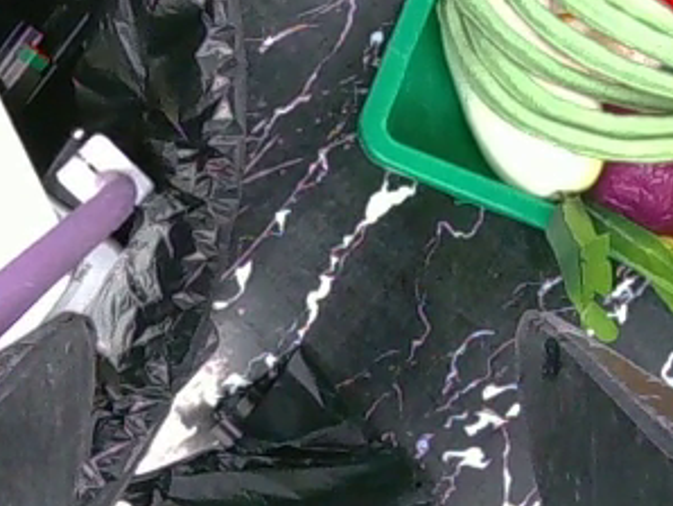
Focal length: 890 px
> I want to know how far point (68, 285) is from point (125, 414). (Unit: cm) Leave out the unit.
5.1
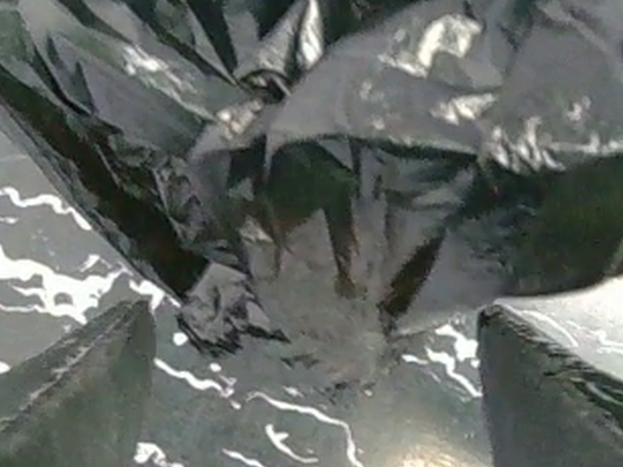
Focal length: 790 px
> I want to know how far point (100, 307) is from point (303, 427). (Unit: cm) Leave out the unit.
11.9
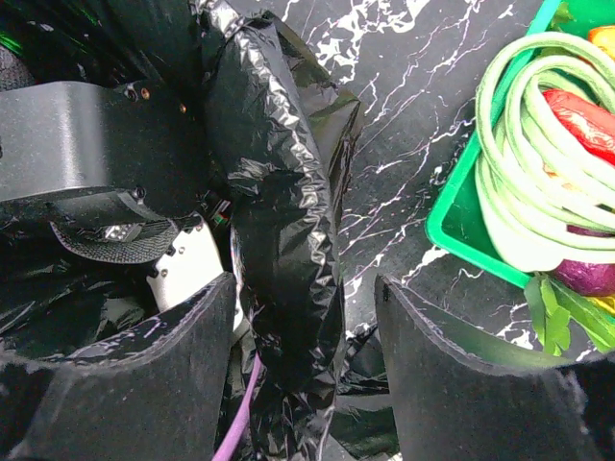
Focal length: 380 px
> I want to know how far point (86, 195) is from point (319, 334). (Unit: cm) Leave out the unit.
9.6
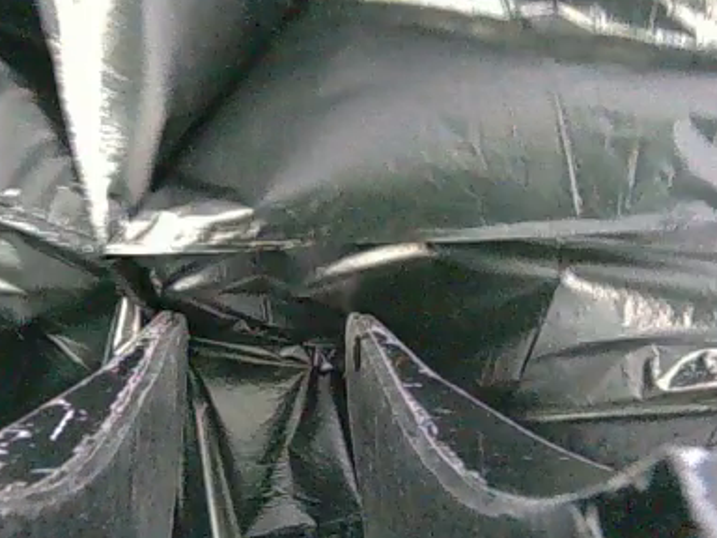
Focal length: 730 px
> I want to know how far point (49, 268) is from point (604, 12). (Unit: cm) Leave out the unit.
11.7
